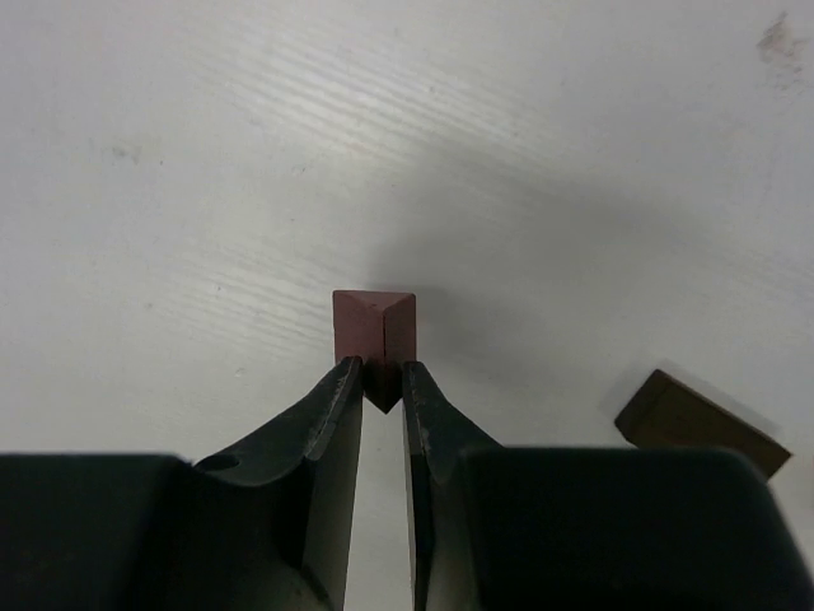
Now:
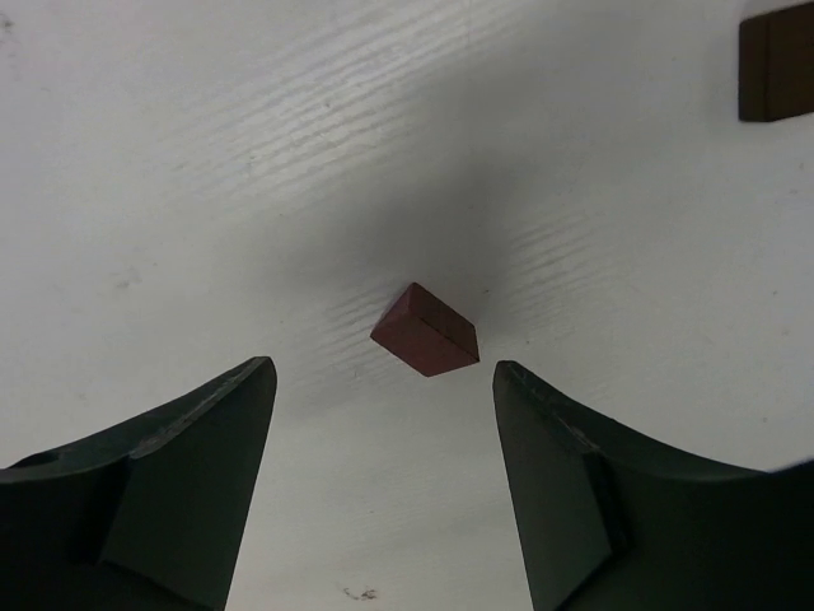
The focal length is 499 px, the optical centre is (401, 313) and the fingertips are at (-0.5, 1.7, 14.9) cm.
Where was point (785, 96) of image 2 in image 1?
[647, 435]
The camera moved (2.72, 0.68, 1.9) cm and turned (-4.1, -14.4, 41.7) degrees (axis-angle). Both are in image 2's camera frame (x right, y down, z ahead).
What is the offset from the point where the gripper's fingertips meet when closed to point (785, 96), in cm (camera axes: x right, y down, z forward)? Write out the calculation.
Same point in image 1: (647, 435)
Lens distortion: small
With the camera's turn undone = (647, 435) rotated by (4.1, 14.4, -41.7) degrees = (829, 141)
Disparity in y = 141 - 96 = 45 px
Pixels from centre = 141 - 313 = -172 px
Depth = (focal length * move down - pixels from centre * move ahead) / disparity = (499 * 0.68 - (-172) * 1.9) / 45 = (339.32 - (-326.8)) / 45 = 666.12 / 45 = 14.8 cm
Right of the camera: about 11.6 cm
Down from the camera: about -6.5 cm
Offset = (right, down, depth) - fingertips = (11.6, -6.5, 14.8) - (-0.5, 1.7, 14.9) = (12.1, -8.2, -0.1) cm
Would the fingertips close on that exact spot? no
